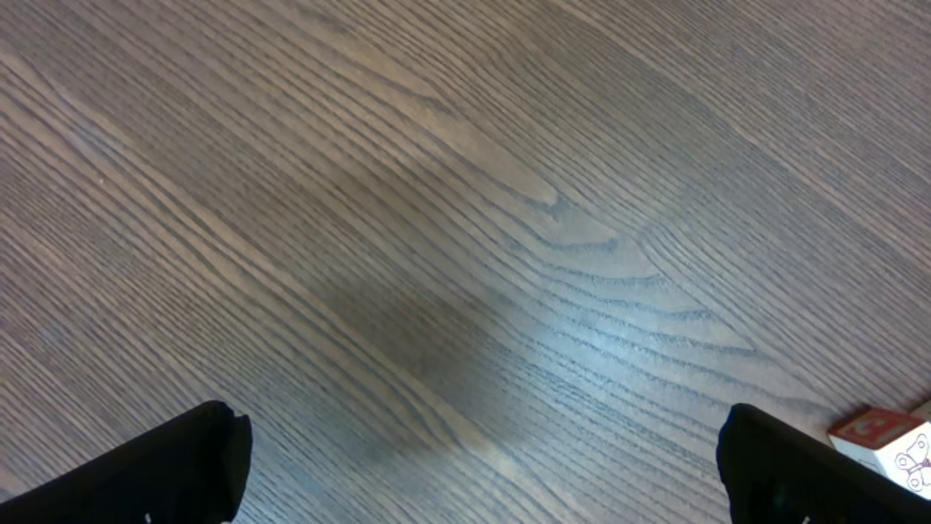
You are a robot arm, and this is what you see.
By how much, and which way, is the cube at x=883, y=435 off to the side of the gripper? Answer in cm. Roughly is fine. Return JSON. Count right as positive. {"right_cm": 20}
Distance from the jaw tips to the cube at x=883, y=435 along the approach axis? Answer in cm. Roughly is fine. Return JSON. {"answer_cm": 10}
